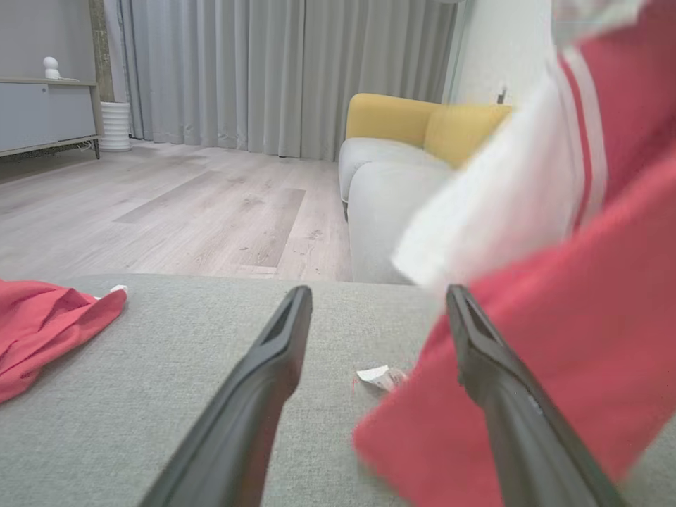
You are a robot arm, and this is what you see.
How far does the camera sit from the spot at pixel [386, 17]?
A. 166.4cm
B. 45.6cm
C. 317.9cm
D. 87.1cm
C. 317.9cm

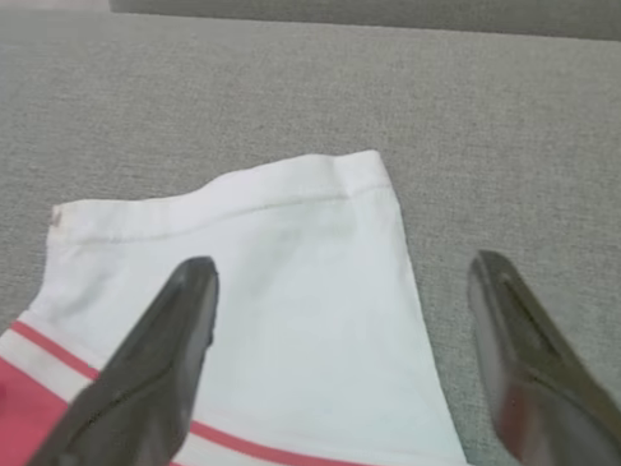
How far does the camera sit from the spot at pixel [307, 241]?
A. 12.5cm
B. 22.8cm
B. 22.8cm

